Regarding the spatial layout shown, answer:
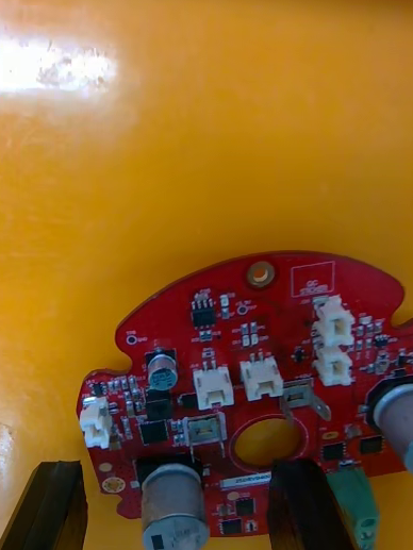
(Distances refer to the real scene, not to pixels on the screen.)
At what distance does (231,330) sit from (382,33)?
7.3cm

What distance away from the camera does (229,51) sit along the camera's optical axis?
90mm

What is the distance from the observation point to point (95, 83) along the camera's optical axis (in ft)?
0.29

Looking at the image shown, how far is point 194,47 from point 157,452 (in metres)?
0.10

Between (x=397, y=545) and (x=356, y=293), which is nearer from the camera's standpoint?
(x=356, y=293)

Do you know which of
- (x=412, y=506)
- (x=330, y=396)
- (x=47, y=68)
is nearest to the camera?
(x=47, y=68)

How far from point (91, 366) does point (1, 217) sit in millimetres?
42

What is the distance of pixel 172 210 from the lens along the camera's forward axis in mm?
97

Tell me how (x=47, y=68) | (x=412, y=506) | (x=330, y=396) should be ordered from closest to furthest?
(x=47, y=68), (x=330, y=396), (x=412, y=506)

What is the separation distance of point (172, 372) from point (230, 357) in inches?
0.57

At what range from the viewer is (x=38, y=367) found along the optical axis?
0.336ft

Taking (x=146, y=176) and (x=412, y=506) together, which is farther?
(x=412, y=506)

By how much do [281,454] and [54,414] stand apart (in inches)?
2.46

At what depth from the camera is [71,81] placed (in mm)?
86

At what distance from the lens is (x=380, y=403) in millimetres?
106

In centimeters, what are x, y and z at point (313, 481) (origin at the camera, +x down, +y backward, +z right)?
(4.6, -9.4, 2.4)

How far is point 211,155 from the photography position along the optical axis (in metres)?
0.10

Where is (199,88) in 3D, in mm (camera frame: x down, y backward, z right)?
(-40, -91, -2)

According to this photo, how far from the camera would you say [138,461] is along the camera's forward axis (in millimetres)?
106

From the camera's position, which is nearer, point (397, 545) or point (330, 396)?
point (330, 396)

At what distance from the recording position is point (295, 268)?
93mm

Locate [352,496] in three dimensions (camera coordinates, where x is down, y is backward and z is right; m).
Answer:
(0.059, -0.112, 0.039)
